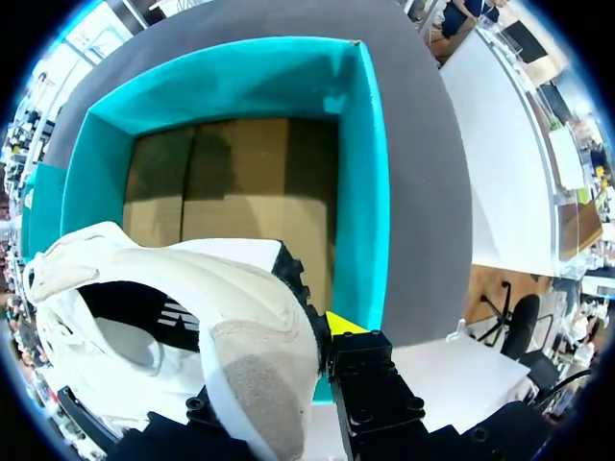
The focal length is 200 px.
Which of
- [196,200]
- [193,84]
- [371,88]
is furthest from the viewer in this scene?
[196,200]

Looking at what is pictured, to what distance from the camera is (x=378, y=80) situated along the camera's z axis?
25.5cm

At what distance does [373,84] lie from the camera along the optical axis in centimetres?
11.3

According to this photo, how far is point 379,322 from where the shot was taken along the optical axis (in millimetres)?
113

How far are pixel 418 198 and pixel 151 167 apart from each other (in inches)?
16.27

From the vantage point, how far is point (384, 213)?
113mm

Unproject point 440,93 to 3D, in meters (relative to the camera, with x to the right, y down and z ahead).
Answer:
(0.263, -0.277, 0.258)

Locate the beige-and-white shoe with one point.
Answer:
(174,327)

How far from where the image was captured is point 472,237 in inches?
10.11

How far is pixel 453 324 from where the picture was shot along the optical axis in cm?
25.4

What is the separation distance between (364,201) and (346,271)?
0.08 meters

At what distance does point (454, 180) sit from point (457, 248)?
0.11 meters

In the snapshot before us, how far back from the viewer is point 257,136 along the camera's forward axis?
24.8 centimetres

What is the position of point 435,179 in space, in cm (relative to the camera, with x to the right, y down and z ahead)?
(19.7, -8.5, 25.5)

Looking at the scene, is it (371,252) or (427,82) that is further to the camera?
(427,82)

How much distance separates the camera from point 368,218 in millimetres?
131

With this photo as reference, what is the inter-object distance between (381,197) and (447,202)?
226 millimetres

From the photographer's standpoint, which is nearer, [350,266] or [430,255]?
[350,266]
